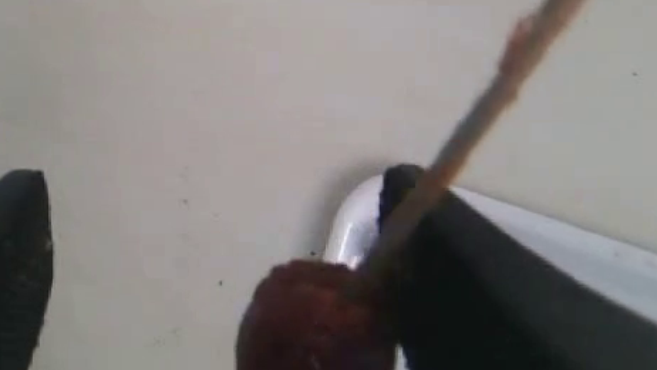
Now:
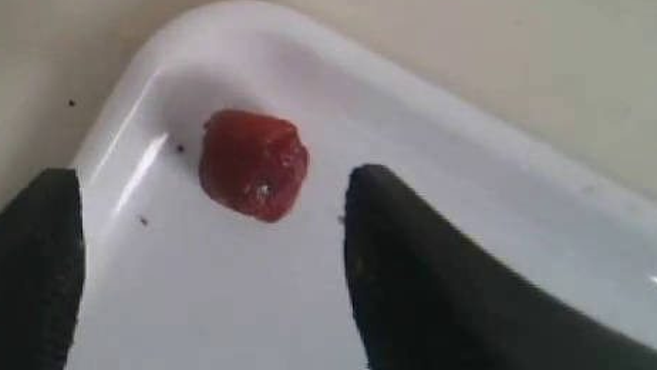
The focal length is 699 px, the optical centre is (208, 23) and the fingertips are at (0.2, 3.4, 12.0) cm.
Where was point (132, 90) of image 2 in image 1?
[338, 237]
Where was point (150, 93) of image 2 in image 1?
[349, 238]
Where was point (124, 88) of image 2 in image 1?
[334, 237]
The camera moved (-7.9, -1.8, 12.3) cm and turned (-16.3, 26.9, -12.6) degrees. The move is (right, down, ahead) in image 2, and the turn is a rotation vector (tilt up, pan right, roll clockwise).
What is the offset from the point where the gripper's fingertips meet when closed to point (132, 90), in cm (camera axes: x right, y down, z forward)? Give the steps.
Match in image 1: (338, 237)
Lens distortion: small
Without the rotation = (338, 237) rotated by (16.3, -26.9, 12.6) degrees = (-23, 20)
Shift in x = -23 - 132 = -155 px
Pixels from centre = -23 - 208 = -231 px
Depth = (focal length × move right - pixels from centre × move ahead) / shift = (699 × (-7.9) - (-231) × 12.3) / (-155) = (-5522.1 - (-2841.3)) / (-155) = -2680.8 / (-155) = 17.3 cm
Right of the camera = (x - centre x) × depth / focal length = (132 - 208) × 17.3 / 699 = -1.9 cm
Down from the camera = (y - centre y) × depth / focal length = (90 - 23) × 17.3 / 699 = 1.7 cm
Offset = (right, down, depth) - fingertips = (-1.9, 1.7, 17.3) - (0.2, 3.4, 12.0) = (-2.1, -1.7, 5.3) cm
Between the fingers? no
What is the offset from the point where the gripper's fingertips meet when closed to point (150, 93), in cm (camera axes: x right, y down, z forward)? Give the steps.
Match in image 1: (349, 238)
Lens distortion: small
Without the rotation = (349, 238) rotated by (16.3, -26.9, 12.6) degrees = (-13, 22)
Shift in x = -13 - 150 = -163 px
Pixels from centre = -13 - 208 = -221 px
Depth = (focal length × move right - pixels from centre × move ahead) / shift = (699 × (-7.9) - (-221) × 12.3) / (-163) = (-5522.1 - (-2718.3)) / (-163) = -2803.8 / (-163) = 17.2 cm
Right of the camera = (x - centre x) × depth / focal length = (150 - 208) × 17.2 / 699 = -1.4 cm
Down from the camera = (y - centre y) × depth / focal length = (93 - 23) × 17.2 / 699 = 1.7 cm
Offset = (right, down, depth) - fingertips = (-1.4, 1.7, 17.2) - (0.2, 3.4, 12.0) = (-1.6, -1.7, 5.2) cm
Between the fingers? no
